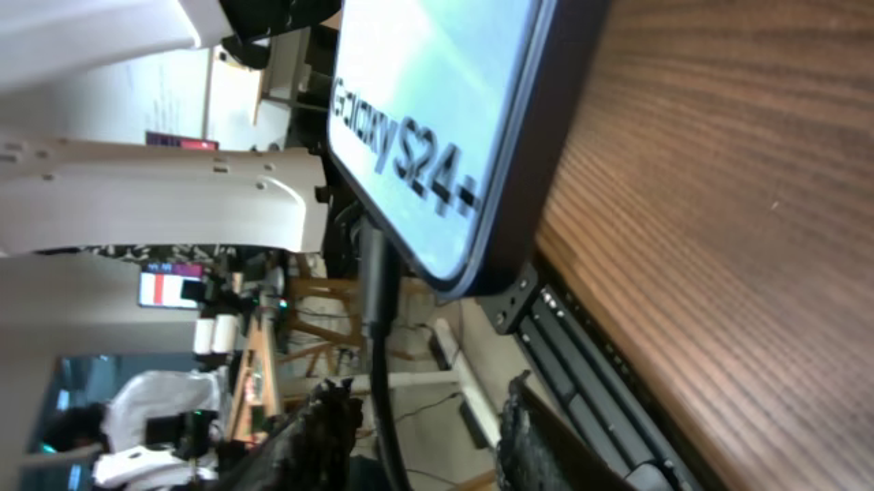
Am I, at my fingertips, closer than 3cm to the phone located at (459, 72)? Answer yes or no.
No
